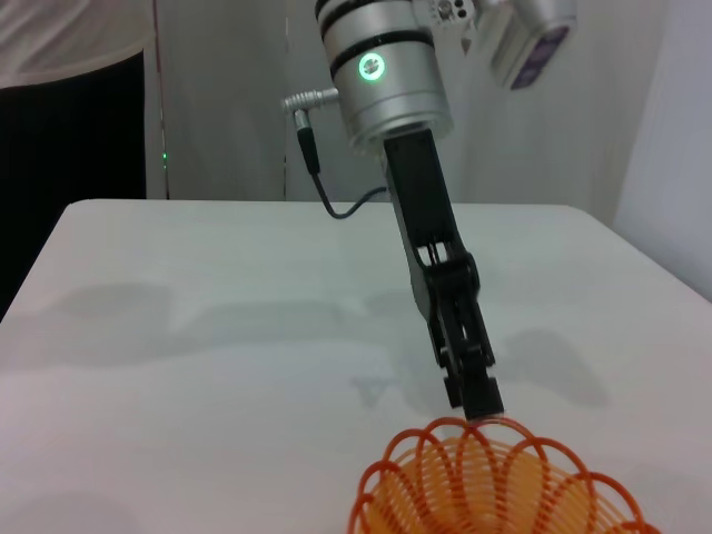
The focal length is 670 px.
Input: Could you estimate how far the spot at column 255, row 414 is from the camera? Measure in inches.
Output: 16.8
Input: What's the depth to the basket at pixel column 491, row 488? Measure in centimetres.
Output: 33.6
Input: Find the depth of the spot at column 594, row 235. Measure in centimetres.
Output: 77.5
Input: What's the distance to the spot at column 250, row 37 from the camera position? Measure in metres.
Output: 1.755
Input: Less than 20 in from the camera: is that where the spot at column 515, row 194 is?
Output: No.
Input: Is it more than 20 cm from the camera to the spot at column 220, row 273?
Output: Yes.
